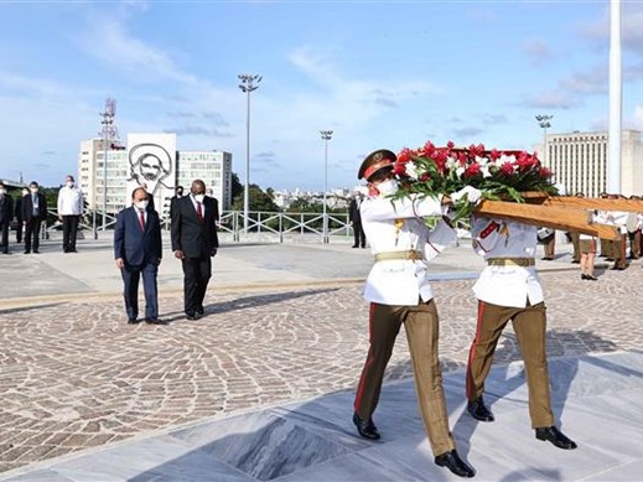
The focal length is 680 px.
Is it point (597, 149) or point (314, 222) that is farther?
point (597, 149)

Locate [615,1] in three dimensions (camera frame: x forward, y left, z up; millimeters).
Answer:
(15413, -6711, 5464)

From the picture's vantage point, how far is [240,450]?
13.5ft

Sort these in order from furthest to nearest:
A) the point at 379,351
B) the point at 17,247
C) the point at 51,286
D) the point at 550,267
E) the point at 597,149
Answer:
the point at 597,149 → the point at 17,247 → the point at 550,267 → the point at 51,286 → the point at 379,351

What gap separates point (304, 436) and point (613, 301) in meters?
8.05

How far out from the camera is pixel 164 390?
17.9ft

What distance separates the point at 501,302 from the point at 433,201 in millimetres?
1064

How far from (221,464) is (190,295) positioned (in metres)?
4.94

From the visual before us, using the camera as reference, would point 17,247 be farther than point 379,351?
Yes

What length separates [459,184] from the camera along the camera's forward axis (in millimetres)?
3892

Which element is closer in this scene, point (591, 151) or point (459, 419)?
point (459, 419)

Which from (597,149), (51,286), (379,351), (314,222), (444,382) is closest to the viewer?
(379,351)

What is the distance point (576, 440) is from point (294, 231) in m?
23.0

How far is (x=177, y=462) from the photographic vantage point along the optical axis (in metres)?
3.90

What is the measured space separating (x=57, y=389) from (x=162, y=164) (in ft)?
78.9

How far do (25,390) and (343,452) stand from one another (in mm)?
2837

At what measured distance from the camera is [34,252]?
17759mm

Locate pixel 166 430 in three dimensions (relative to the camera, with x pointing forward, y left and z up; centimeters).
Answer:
(448, 102, -125)

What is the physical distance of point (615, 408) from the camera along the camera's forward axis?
4979 millimetres

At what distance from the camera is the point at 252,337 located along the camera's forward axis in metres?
7.57

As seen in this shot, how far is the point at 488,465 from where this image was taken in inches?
152

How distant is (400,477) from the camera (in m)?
3.68

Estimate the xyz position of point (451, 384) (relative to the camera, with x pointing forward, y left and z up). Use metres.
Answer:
(5.49, -1.05, -1.17)
